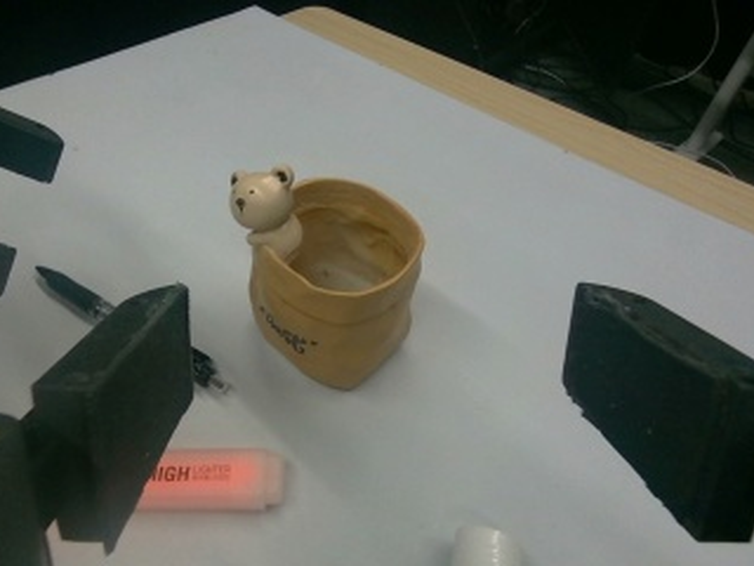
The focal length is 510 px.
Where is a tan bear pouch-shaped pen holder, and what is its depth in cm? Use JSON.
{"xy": [331, 295], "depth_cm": 20.4}
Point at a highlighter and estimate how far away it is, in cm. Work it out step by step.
Location: (206, 479)
Edge pixels: (210, 451), (210, 508)
Span in pixels = 508 - 451 = 57 px
True span ~ 2.3 cm
Distance = focal length * true span / span in pixels = 510 * 2.3 / 57 = 20.6 cm
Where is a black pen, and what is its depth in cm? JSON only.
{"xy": [74, 295], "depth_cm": 28.9}
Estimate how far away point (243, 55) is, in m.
0.509
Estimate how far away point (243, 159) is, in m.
0.393
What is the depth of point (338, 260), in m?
0.278
